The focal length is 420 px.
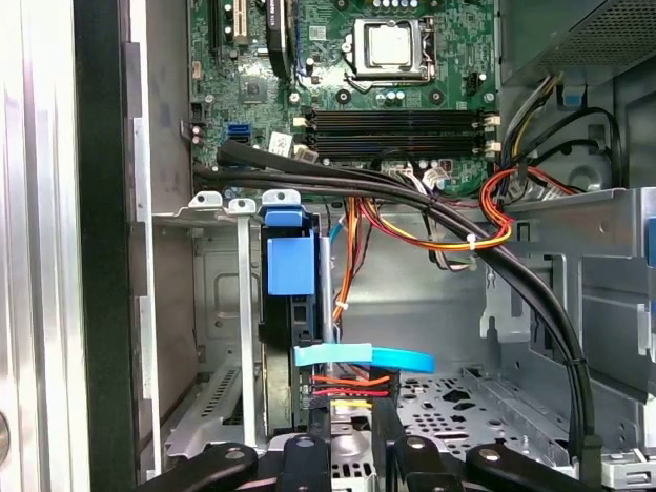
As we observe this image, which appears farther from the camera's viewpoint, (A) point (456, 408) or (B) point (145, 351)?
(A) point (456, 408)

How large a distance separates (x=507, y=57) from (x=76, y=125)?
31.7cm

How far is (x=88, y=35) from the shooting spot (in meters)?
0.17

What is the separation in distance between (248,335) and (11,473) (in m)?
0.30

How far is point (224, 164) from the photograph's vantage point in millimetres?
306

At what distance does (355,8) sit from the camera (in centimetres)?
33.1

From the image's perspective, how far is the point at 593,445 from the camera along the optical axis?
18.5cm

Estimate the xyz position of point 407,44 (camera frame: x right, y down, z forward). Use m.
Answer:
(0.063, -0.159, 0.328)

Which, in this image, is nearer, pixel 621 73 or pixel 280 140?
pixel 280 140

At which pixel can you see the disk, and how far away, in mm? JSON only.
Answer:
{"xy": [290, 268], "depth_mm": 189}

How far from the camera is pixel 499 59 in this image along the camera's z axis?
344mm

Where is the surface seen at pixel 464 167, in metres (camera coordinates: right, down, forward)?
(0.110, -0.063, 0.337)

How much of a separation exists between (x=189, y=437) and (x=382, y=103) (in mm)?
270

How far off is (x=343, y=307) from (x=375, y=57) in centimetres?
19.7

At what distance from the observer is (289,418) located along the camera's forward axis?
0.637ft

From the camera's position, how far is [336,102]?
1.085ft

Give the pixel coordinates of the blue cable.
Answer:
[374,356]

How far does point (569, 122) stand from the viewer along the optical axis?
32.4cm

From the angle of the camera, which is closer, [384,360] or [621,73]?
[384,360]
